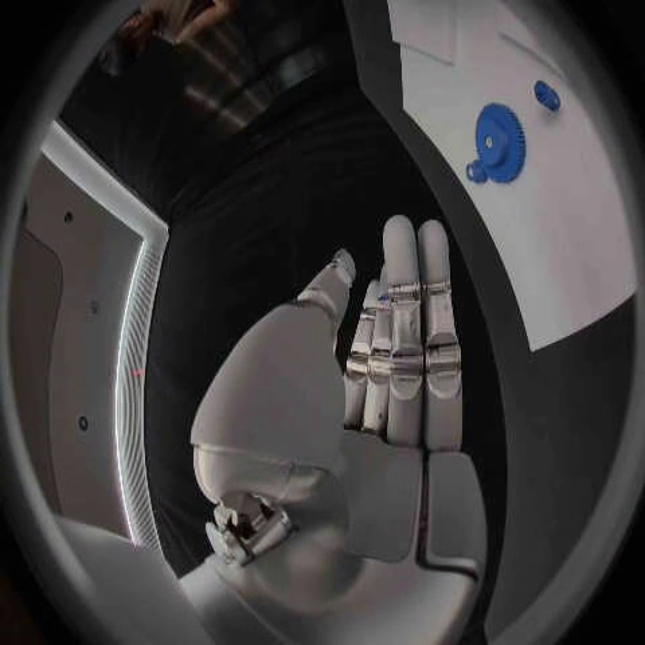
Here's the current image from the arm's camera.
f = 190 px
What is the Euclidean distance between point <308, 125> and point <329, 210>?
[1] 742 mm [2] 2566 mm [3] 1380 mm
[1]
Point <258, 262> or point <212, 172>: which one is farther away from the camera?
[1] point <212, 172> [2] point <258, 262>
[1]
Compared with point <288, 120>, is point <307, 237> farther from the camera?
[1] Yes [2] No
[2]
Tell me the distance between the camera and point <308, 125>.
[1] 1023 mm [2] 1631 mm
[1]
What's the 3D distance point <258, 262> to point <307, 237>?
[1] 265 mm [2] 464 mm
[1]
What's the camera's distance to point <329, 210>?
[1] 1762 mm [2] 812 mm [3] 1196 mm
[2]
